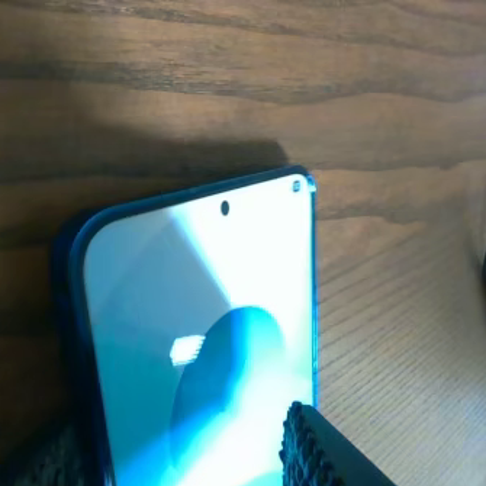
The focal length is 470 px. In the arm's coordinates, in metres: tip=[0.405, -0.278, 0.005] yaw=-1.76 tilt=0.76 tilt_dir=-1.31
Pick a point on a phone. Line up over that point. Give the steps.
Phone: pixel (182, 266)
Spot straight below the gripper: (183, 428)
Offset right in the image ≈ 0.000 m
Offset up in the image ≈ 0.034 m
Image right, in the arm's axes = (cos(yaw), sin(yaw)) = (cos(-1.76), sin(-1.76)) = (-0.188, -0.982)
Image up, in the arm's axes = (-sin(yaw), cos(yaw)) = (0.982, -0.188)
Move = offset right × image right + offset up × image up = 0.000 × (-0.188, -0.982) + 0.034 × (0.982, -0.188) = (0.033, -0.006) m
New position = tip + move = (0.405, -0.278) + (0.033, -0.006) = (0.438, -0.284) m
Distance to move = √(0.033² + (-0.006)²) = 0.034 m
Lined up to begin with (within 0.02 m)? 0.034 ≥ 0.02, so no
